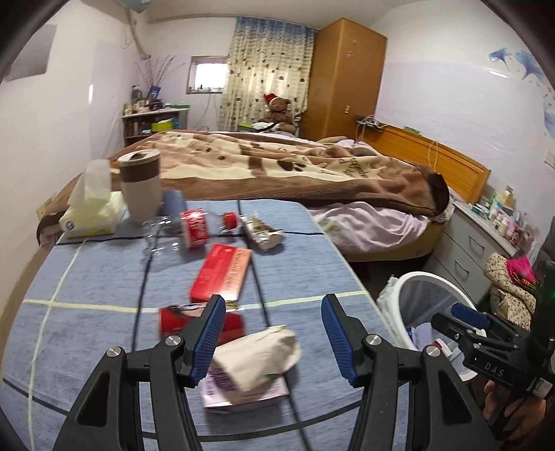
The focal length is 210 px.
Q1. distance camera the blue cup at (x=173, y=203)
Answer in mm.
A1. approx. 395mm

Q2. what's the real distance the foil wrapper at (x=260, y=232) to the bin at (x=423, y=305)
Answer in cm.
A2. approx. 38.5cm

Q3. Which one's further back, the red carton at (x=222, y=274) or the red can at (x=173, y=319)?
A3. the red carton

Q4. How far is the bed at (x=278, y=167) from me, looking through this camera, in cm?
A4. approx. 90.5cm

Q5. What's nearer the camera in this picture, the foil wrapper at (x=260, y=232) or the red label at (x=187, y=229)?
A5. the red label

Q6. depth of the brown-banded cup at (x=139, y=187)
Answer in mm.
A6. approx. 316mm

